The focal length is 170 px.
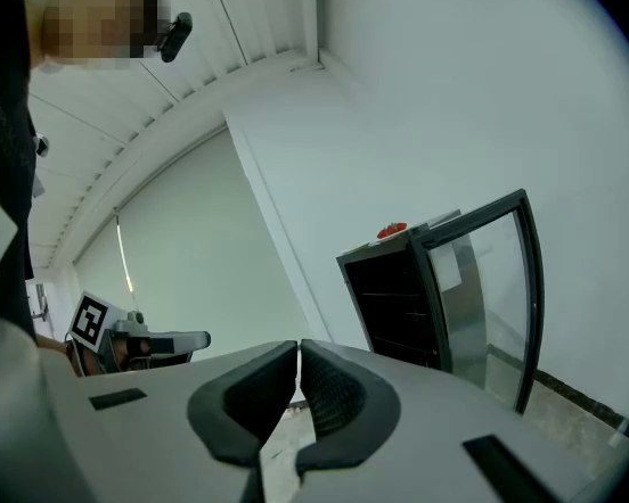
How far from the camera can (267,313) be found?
122.3cm

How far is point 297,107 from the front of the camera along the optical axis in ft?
3.749

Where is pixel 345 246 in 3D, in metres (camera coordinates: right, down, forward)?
(0.201, -0.033, 1.097)

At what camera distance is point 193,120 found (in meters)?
1.127

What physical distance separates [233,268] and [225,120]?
1411mm

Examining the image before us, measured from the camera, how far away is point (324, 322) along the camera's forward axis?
1.098 metres

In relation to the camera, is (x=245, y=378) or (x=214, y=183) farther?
(x=214, y=183)

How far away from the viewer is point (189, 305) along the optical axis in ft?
4.117

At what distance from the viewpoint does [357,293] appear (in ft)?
2.235

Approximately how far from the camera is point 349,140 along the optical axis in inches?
43.75

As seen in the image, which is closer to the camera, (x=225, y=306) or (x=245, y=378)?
(x=245, y=378)

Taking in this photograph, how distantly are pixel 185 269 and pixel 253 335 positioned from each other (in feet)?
2.703

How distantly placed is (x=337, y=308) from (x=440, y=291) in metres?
0.822

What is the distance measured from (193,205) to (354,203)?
133.0cm

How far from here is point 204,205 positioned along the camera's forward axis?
1.269m

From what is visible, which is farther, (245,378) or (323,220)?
(323,220)

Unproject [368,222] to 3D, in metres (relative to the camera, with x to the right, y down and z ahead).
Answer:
(0.351, -0.189, 1.091)

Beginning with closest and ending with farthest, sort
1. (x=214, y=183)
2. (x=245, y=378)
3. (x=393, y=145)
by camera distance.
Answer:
1. (x=245, y=378)
2. (x=393, y=145)
3. (x=214, y=183)

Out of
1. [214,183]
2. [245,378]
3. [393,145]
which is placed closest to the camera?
[245,378]

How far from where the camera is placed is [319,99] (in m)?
1.136

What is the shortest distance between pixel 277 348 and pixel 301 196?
3.657 ft

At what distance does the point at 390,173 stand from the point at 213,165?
142.6 centimetres

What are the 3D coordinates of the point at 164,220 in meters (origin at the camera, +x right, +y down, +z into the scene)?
(-1.405, -0.308, 1.284)
